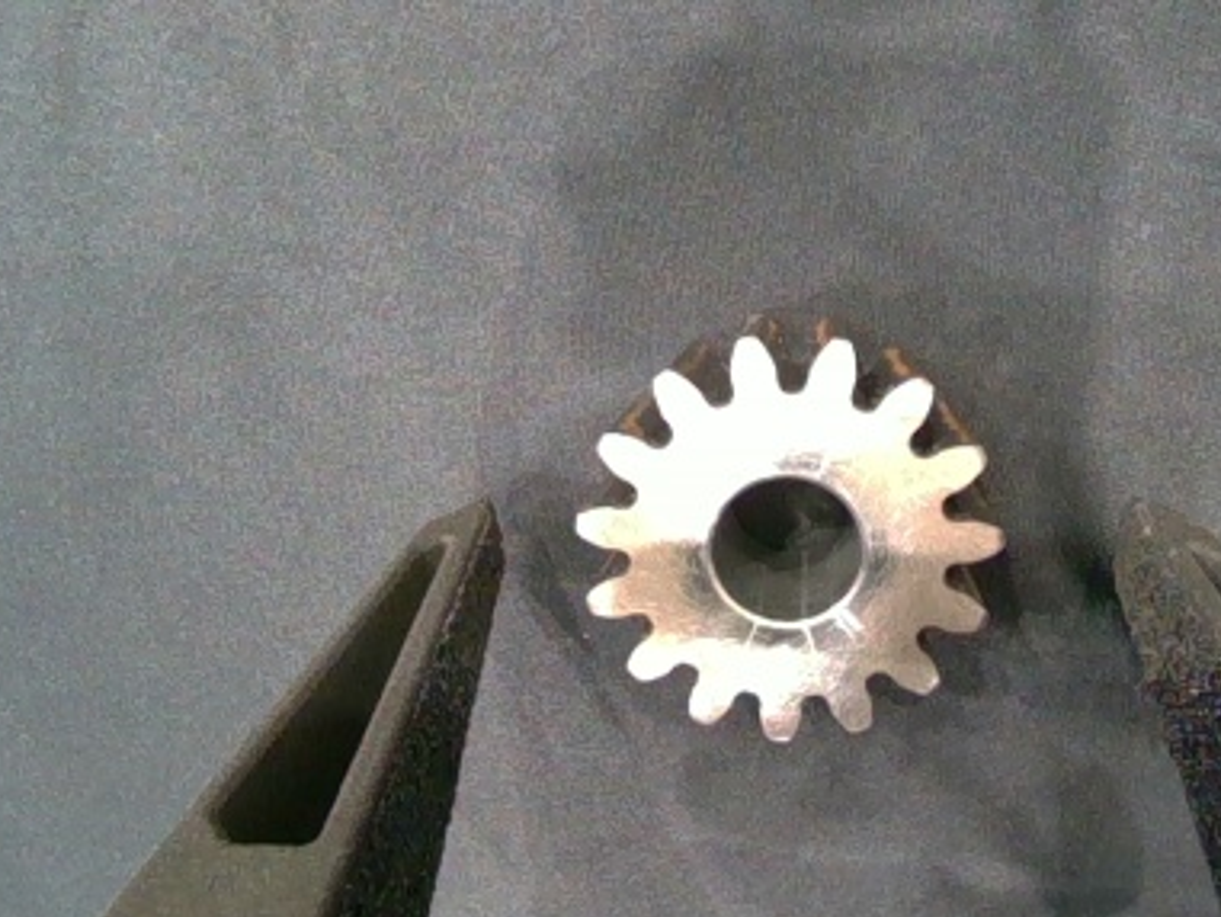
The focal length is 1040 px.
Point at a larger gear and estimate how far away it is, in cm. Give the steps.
Pixel: (716, 524)
Endpoints: (765, 344), (811, 697)
Apparent size = sqrt((811 - 765)^2 + (697 - 344)^2) = 356 px
Actual size: about 3.8 cm
Depth = focal length * actual size / apparent size = 1040 * 3.8 / 356 = 11.1 cm
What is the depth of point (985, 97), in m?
0.106
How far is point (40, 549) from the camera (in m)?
0.133
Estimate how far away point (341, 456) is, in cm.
12.5
